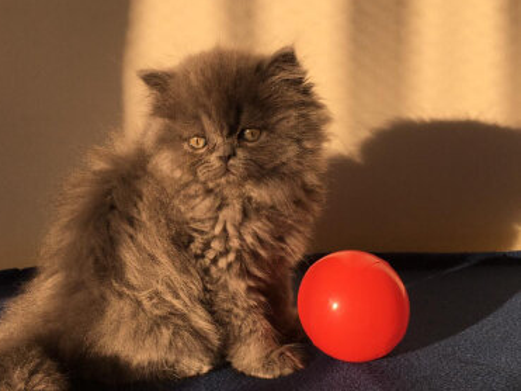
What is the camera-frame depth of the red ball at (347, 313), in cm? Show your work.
Opposite edges: (354, 250), (353, 363)
Physical size parallel to the image plane ~ 7.0 cm
Apparent size = sqrt((354 - 353)**2 + (363 - 250)**2) = 113 px
Focal length ~ 700 px
Depth = focal length * physical size / apparent size = 700 * 7.0 / 113 = 43.4 cm
